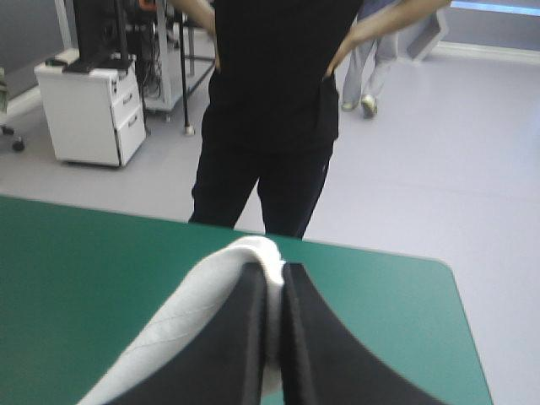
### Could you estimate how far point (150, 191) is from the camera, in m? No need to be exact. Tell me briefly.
Looking through the camera, point (150, 191) is about 2.35 meters away.

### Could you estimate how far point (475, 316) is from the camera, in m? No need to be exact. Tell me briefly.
Looking through the camera, point (475, 316) is about 1.72 meters away.

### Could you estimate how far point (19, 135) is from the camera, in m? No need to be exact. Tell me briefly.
Looking through the camera, point (19, 135) is about 2.80 meters away.

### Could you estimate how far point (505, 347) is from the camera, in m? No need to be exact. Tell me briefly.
Looking through the camera, point (505, 347) is about 1.60 meters away.

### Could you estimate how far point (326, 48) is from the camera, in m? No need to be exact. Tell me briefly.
Looking through the camera, point (326, 48) is about 0.93 meters away.

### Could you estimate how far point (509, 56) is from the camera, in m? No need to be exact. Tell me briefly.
Looking through the camera, point (509, 56) is about 5.15 meters away.

